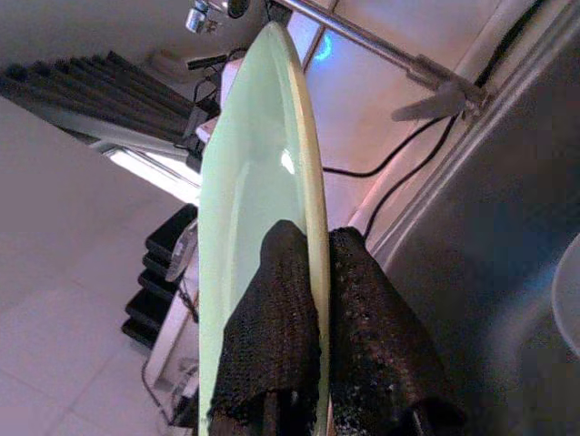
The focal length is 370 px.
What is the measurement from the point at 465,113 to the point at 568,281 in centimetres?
19.7

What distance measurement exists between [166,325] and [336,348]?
773mm

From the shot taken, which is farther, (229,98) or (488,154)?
(488,154)

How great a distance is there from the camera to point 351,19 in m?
0.405

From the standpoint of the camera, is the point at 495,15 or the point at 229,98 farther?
the point at 495,15

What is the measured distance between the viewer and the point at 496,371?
36.6 centimetres

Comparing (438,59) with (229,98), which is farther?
(438,59)

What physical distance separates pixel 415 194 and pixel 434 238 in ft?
0.187

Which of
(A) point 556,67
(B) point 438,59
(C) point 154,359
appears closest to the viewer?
(A) point 556,67

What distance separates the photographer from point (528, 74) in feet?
1.033

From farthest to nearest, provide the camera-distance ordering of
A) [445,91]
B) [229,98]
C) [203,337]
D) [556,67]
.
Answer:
[445,91], [556,67], [203,337], [229,98]

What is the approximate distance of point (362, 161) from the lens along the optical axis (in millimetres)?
486

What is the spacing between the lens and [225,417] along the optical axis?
57 millimetres

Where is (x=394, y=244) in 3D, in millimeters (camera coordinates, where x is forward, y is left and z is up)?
(418, -120, -30)

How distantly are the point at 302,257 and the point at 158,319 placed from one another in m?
0.835

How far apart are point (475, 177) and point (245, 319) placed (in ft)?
1.165

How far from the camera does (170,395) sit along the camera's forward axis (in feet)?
2.911

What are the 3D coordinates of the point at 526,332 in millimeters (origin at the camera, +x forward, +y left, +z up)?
(369, -242, -117)

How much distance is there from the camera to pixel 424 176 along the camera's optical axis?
439 mm

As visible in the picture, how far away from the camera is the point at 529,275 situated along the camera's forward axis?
1.230 ft

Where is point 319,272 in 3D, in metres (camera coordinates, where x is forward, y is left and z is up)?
(0.072, -0.006, -0.011)

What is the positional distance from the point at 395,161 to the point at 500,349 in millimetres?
241

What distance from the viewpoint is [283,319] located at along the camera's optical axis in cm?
6.3
